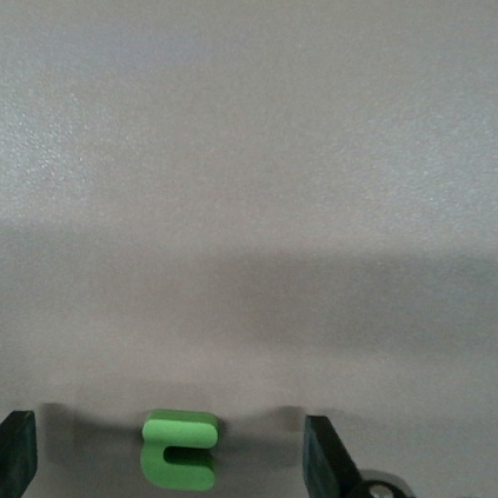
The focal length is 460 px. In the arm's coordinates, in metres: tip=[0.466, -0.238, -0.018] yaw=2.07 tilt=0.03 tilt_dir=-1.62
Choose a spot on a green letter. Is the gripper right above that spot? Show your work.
Green letter: pixel (179, 450)
Going straight down, the gripper lands at: (170, 436)
Error right in the image ~ 0.005 m
Error up in the image ~ 0.001 m
Image right, in the arm's axes = (cos(yaw), sin(yaw)) = (cos(2.07), sin(2.07)) = (-0.479, 0.878)
Image up, in the arm's axes = (-sin(yaw), cos(yaw)) = (-0.878, -0.479)
Move = error right * image right + error up * image up = 0.005 * (-0.479, 0.878) + 0.001 * (-0.878, -0.479) = (-0.003, 0.004) m
Target = tip + move = (0.466, -0.238) + (-0.003, 0.004) = (0.463, -0.234) m
Distance to move = sqrt((-0.003)**2 + 0.004**2) = 0.005 m
Lined up (within 0.02 m)? 0.005 < 0.02, so yes
